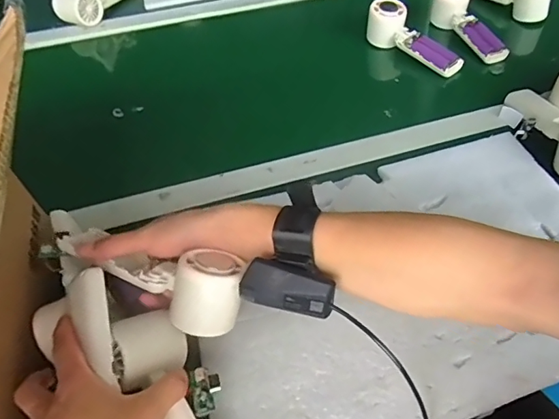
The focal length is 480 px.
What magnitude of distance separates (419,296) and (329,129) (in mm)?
707

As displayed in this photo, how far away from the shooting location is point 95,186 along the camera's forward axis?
3.472ft

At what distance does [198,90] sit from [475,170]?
64.0cm

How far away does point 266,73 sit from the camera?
0.953 m

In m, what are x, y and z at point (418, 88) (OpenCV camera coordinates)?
(0.219, -0.191, 0.732)

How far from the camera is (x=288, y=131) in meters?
1.035

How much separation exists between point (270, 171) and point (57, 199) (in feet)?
1.992

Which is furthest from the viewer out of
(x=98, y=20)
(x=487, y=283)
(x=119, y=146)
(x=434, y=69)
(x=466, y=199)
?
(x=119, y=146)

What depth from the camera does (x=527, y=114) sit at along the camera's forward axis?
56.4 centimetres

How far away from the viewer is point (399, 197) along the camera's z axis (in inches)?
20.26

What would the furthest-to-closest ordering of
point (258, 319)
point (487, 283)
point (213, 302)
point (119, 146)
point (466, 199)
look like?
1. point (119, 146)
2. point (466, 199)
3. point (258, 319)
4. point (213, 302)
5. point (487, 283)

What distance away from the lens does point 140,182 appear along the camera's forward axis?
3.544 ft

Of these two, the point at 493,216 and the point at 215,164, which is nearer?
the point at 493,216

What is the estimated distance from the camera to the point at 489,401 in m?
0.368

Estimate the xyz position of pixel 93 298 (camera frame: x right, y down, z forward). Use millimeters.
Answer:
(-139, 67, 389)

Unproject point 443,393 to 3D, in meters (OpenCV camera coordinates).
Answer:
(0.133, 0.148, 0.376)

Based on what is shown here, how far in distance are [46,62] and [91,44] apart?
12.2cm

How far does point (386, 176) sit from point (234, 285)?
0.787 feet

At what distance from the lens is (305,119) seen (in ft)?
3.301

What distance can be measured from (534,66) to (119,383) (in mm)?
684

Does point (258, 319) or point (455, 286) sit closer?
point (455, 286)

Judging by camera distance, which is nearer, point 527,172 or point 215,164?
point 527,172

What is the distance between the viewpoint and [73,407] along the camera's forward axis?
0.322m
